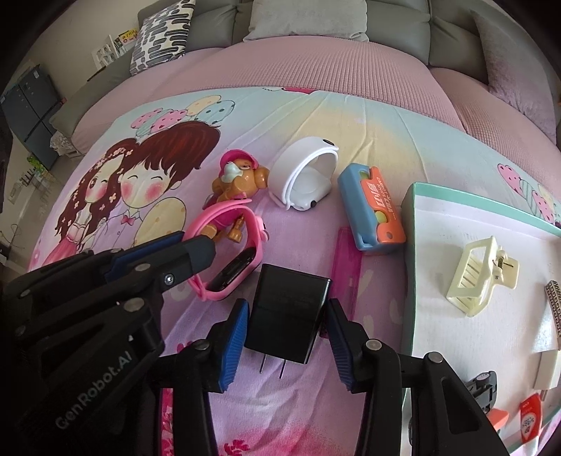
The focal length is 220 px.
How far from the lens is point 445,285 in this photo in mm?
125

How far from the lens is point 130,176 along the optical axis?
213 mm

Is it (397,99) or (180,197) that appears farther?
(397,99)

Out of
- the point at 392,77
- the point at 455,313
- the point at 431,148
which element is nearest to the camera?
the point at 455,313

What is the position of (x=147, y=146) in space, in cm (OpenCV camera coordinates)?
(-18.9, -13.9, 23.0)

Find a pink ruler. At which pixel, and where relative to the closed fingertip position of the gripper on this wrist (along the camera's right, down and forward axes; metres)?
[345, 266], offset (0.041, -0.023, 0.014)

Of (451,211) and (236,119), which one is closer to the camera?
(451,211)

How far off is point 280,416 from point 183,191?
0.208 meters

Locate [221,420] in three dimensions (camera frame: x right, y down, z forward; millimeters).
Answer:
(-44, 120, 109)

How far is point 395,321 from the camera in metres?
0.126

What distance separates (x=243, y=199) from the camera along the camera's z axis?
0.462 feet

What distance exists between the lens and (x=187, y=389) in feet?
0.174

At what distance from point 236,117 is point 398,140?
0.193m

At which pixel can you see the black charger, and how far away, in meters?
[287,315], 0.112 meters

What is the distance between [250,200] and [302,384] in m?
0.129

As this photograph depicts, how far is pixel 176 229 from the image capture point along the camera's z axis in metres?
0.175

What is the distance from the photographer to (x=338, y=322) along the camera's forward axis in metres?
0.094

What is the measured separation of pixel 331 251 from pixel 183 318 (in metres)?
0.121

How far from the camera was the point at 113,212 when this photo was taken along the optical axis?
0.652ft
